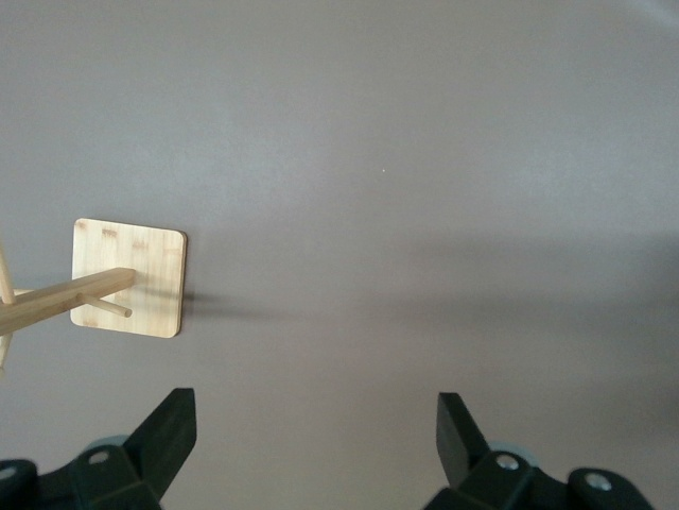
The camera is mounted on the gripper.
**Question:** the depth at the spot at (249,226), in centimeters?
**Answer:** about 59.4 centimeters

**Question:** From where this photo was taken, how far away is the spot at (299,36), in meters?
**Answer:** about 0.558 meters

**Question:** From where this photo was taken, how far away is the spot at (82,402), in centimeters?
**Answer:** about 63.5 centimeters

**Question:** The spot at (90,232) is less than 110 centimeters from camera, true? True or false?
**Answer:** true

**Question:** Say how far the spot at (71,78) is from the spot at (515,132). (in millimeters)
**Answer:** about 624 millimeters

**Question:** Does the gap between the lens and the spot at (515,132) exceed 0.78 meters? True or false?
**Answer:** false

